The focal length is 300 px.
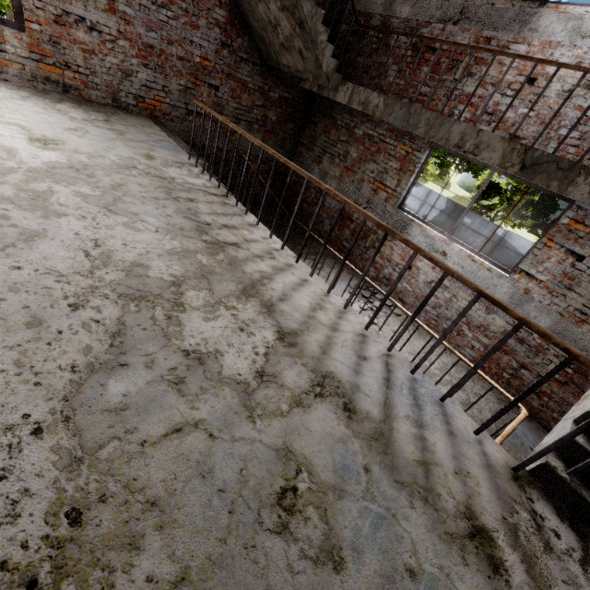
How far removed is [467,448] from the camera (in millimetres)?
1868

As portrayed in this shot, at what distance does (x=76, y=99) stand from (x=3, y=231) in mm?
4699

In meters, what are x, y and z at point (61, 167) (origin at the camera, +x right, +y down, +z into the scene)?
(-2.36, -1.29, 2.98)

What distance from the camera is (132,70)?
210 inches

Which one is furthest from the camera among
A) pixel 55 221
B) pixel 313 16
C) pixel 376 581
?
pixel 313 16

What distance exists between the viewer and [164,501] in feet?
3.73

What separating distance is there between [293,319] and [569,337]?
16.3 ft

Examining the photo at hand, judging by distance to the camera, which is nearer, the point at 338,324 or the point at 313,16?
the point at 338,324

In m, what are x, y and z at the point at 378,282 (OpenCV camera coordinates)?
(2.00, -0.30, 7.09)

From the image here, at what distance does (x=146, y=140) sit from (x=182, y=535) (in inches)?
205

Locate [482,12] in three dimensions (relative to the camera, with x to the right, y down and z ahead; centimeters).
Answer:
(312, -469, 490)

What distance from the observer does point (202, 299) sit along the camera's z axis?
213 centimetres

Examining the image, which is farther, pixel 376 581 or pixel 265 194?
pixel 265 194

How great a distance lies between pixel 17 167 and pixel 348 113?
6.59 meters

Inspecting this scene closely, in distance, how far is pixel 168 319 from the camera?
6.14ft

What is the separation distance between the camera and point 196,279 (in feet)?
7.51

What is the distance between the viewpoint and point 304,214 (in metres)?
8.59

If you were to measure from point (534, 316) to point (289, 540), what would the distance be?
558cm

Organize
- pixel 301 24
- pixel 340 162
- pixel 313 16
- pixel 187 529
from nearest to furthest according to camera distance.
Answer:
1. pixel 187 529
2. pixel 313 16
3. pixel 301 24
4. pixel 340 162

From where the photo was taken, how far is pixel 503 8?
4.70m

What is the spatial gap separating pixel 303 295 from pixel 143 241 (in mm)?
1418

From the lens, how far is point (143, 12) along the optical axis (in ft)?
16.3

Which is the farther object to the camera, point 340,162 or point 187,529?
point 340,162
